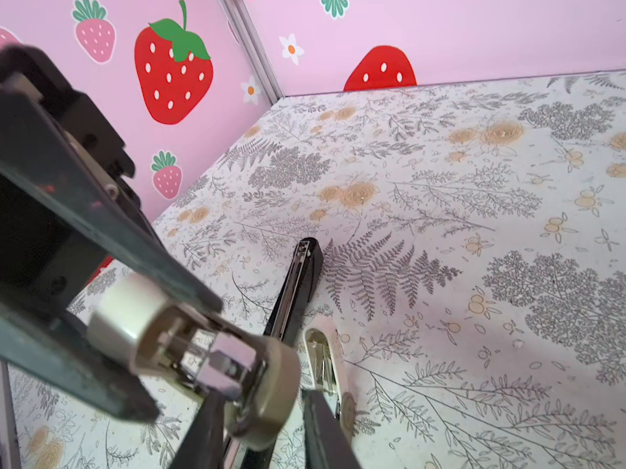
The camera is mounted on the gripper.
which is nearer, the stapler at pixel column 128, row 321 or the point at column 452, row 206 Answer: the stapler at pixel column 128, row 321
How far off is the point at column 189, row 286 from whoever took this picture? Answer: 80 millimetres
How much farther away does the point at column 253, row 349 sit than the point at column 96, row 374? Answer: 27 millimetres
How far into the scene is the point at column 254, row 365, counting from the camera? Answer: 95 millimetres
How far does the point at column 141, row 159 lie from the point of view of this shot? Answer: 644 millimetres
Is the separation between the point at column 335, row 286 and the camera under 900 millimetres? Return a boolean. Answer: true
Distance of the point at column 141, row 159 relative to the stapler at pixel column 128, row 321? Answer: 655 millimetres
